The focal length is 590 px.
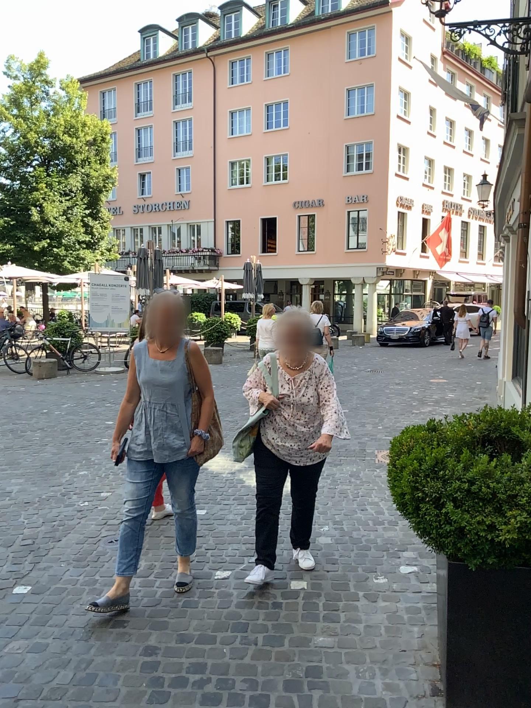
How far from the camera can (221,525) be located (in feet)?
13.7

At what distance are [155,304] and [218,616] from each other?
1612mm

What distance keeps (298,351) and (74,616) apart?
5.94 ft

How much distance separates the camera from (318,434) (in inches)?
132

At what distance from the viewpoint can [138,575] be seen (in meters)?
3.40

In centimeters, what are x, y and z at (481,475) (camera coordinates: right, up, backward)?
(76, -44, -208)

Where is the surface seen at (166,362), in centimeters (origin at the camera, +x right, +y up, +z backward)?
(-53, -5, -310)

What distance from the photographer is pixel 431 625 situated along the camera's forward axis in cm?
285

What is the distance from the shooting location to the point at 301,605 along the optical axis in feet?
9.99

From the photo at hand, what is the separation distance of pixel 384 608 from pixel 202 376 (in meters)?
1.53

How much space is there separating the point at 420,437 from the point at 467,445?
198mm

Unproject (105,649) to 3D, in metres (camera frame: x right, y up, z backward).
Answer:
(-0.74, -1.36, -2.69)

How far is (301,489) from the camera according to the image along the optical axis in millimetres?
3418

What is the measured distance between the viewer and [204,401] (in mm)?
3201

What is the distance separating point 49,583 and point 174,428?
1213 mm

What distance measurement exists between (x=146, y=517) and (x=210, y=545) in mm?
722

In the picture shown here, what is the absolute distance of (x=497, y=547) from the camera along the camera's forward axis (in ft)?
6.96

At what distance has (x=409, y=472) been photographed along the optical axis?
2.31 m
